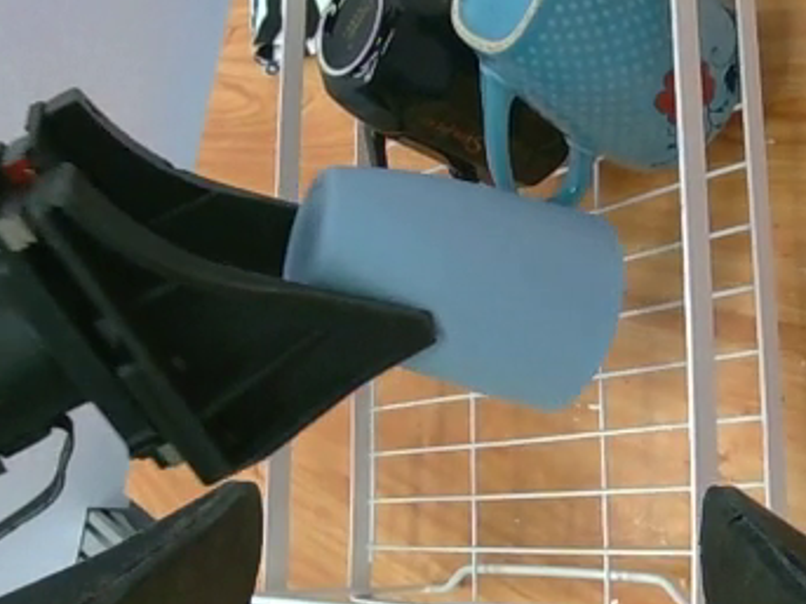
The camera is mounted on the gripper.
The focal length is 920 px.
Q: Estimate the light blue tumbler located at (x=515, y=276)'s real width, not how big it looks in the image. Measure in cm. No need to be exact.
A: 7
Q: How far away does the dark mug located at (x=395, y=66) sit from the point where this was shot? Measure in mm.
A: 377
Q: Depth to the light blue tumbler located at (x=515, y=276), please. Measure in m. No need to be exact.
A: 0.31
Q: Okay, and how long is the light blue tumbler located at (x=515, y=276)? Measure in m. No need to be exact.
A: 0.11
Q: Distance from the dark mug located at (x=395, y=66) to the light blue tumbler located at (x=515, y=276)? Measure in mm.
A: 129
